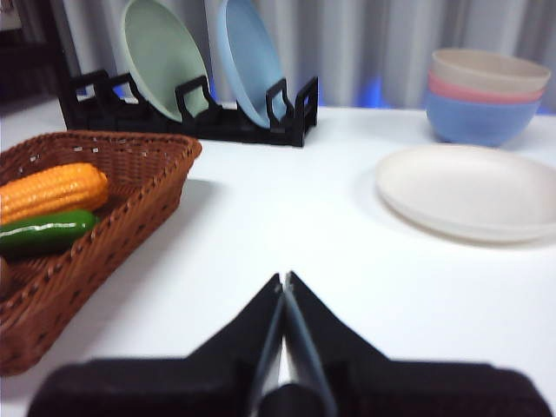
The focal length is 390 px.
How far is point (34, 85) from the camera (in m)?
0.908
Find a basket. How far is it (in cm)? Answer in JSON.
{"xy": [131, 218], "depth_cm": 29.7}
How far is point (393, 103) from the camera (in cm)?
77.3
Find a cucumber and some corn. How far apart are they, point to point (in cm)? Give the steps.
Cucumber: at (43, 233), depth: about 31.5 cm
Corn: at (52, 192), depth: about 34.4 cm
Gap across the image: about 3.5 cm
Depth gap = 34.4 - 31.5 = 2.9 cm
Straight-line distance = sqrt(gap across the image^2 + depth gap^2) = sqrt(3.5^2 + 2.9^2) = 4.5 cm
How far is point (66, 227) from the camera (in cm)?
31.9
